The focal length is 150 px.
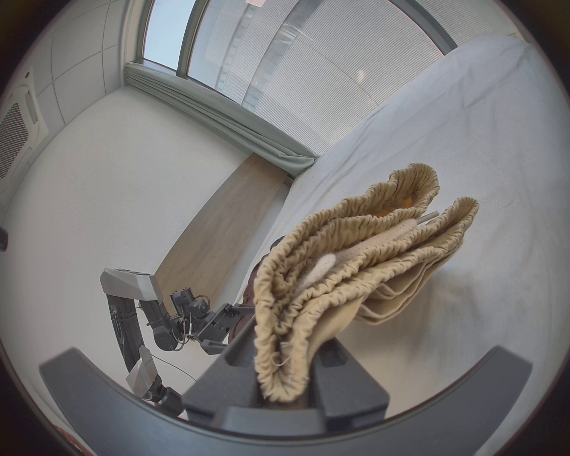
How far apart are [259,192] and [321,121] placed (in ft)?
2.533

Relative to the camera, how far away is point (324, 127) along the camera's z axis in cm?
109.5

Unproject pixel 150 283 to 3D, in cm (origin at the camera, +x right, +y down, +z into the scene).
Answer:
(-31.1, 12.6, 27.4)

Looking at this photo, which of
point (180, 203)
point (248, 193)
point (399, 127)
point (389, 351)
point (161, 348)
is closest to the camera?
point (389, 351)

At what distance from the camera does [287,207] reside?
1.030 metres

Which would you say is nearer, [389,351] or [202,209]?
[389,351]

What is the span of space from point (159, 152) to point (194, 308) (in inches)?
52.58

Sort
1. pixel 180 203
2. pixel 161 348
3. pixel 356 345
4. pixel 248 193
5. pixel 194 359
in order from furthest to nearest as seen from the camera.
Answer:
1. pixel 248 193
2. pixel 180 203
3. pixel 194 359
4. pixel 161 348
5. pixel 356 345

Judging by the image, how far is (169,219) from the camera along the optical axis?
87.1 cm

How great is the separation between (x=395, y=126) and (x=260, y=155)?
41.62 inches

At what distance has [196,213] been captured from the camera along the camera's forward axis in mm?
968

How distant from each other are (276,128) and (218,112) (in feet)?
1.766

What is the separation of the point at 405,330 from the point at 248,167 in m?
1.364

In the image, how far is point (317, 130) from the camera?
1.135 metres

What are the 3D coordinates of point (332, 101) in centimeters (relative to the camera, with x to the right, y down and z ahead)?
(35.4, -93.8, 90.9)

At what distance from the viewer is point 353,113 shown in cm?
92.1

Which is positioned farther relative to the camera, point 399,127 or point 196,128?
point 196,128

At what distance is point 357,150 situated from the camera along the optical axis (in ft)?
1.997

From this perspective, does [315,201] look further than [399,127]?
Yes

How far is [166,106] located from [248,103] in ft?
3.106

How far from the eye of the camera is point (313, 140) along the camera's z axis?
1.221 meters

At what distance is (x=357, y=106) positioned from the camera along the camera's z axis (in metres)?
0.869

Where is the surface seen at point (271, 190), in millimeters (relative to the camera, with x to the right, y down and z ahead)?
(-107, -325, 1281)
